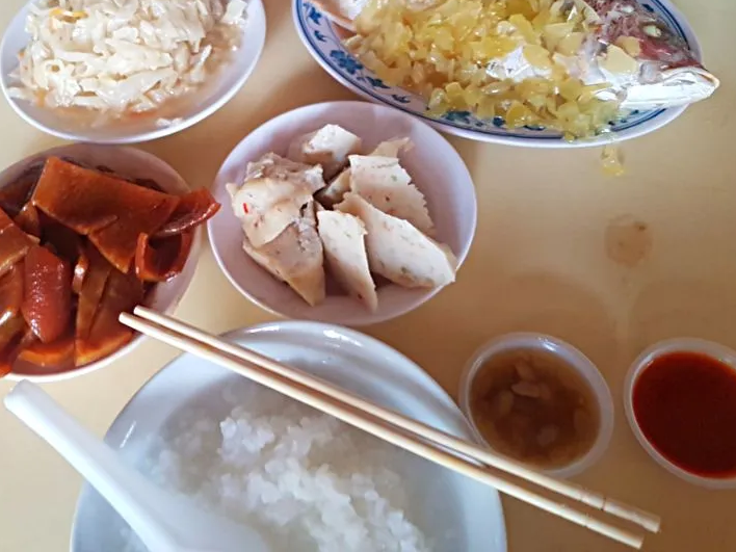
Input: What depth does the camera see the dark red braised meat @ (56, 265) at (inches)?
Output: 16.1 inches
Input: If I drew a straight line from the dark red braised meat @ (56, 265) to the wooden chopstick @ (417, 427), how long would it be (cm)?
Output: 17.5 centimeters
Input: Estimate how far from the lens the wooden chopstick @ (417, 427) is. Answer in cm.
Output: 34.7 centimeters
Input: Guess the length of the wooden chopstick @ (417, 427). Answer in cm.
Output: 21.2 centimeters
